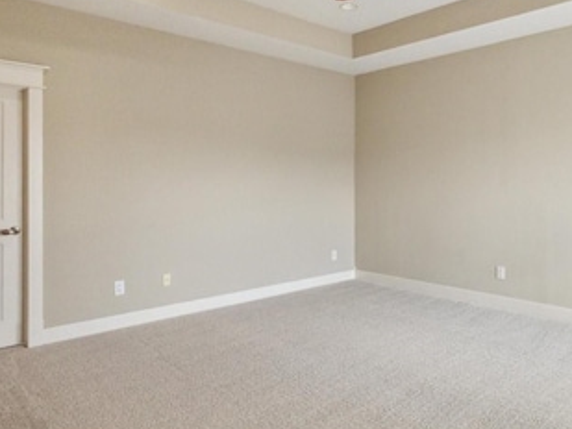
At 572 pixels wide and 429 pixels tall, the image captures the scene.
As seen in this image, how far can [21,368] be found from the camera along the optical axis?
12.4ft

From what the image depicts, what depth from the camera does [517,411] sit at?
2526 millimetres

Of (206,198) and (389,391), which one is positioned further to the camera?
(206,198)

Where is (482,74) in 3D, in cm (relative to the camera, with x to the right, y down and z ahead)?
(207, -147, 462)

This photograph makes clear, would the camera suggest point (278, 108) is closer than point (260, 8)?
No

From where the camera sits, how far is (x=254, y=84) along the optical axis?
531 centimetres

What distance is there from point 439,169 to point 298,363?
280cm

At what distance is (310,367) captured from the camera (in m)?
3.40

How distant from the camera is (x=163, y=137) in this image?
190 inches

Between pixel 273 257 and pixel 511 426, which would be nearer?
pixel 511 426

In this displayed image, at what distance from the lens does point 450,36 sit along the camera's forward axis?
14.1 ft

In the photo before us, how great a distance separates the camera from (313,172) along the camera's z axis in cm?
585

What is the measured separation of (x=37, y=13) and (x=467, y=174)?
410 centimetres

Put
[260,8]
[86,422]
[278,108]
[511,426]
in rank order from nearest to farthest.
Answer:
[511,426] < [86,422] < [260,8] < [278,108]

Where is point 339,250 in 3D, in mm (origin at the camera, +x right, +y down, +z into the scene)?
(745, 455, 6127)

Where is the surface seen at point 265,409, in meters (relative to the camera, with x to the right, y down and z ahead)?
(-0.08, 1.10, 2.83)

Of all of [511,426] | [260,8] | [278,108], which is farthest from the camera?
[278,108]

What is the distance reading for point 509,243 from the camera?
446 cm

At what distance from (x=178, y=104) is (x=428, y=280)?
3.24 metres

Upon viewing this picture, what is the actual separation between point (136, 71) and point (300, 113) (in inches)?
72.8

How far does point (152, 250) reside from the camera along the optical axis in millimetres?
4811

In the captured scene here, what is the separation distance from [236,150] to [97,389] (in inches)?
106

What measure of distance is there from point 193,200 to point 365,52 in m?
2.44
